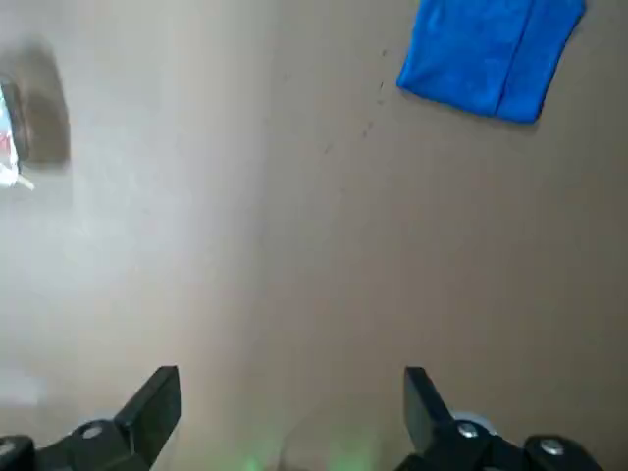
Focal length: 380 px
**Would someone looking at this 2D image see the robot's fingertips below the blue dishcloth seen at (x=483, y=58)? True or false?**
true

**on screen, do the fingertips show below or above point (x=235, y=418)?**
above

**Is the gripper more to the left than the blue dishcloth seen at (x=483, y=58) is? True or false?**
true

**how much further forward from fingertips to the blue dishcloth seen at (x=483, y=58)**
around 30.7 centimeters

